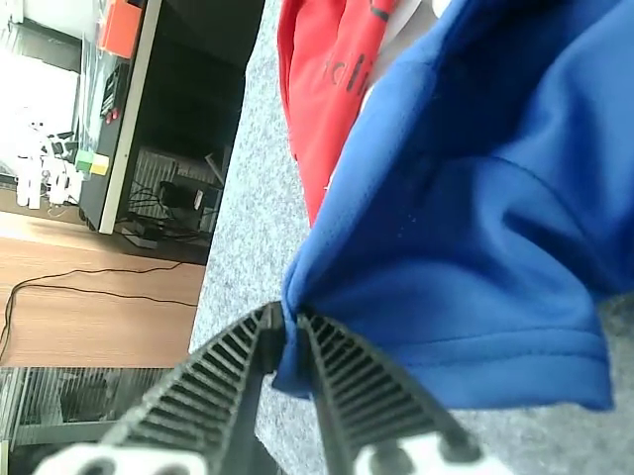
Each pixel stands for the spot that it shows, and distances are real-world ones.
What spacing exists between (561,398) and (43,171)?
1445 mm

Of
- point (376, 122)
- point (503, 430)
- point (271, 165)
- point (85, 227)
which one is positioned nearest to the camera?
point (376, 122)

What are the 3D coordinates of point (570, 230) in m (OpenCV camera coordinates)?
(0.073, -0.002, 0.129)

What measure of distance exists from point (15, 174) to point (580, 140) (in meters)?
1.443

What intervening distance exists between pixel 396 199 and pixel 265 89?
27.2 centimetres

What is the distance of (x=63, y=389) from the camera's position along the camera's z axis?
192.4 centimetres

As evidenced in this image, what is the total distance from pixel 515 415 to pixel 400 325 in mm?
68

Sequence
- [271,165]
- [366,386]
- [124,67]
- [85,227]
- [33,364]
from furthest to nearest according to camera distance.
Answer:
[85,227]
[33,364]
[124,67]
[271,165]
[366,386]

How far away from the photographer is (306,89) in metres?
0.264

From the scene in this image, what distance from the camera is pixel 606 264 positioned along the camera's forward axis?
12.8 centimetres

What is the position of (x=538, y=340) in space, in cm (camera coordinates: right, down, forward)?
(6.0, 2.8, 12.1)

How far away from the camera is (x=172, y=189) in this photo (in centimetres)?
158.7

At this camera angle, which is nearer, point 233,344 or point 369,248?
point 233,344

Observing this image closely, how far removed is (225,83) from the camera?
1050 millimetres

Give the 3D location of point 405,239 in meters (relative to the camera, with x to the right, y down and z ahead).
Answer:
(0.030, 0.001, 0.147)

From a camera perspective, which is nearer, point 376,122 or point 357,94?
point 376,122

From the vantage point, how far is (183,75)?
0.988 m

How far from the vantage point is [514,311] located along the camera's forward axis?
127 mm

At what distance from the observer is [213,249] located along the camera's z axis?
0.421 m

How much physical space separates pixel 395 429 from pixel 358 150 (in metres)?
0.077

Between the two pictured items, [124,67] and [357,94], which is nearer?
[357,94]

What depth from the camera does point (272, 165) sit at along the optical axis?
0.352 meters

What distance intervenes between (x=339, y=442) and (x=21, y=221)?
1.428m
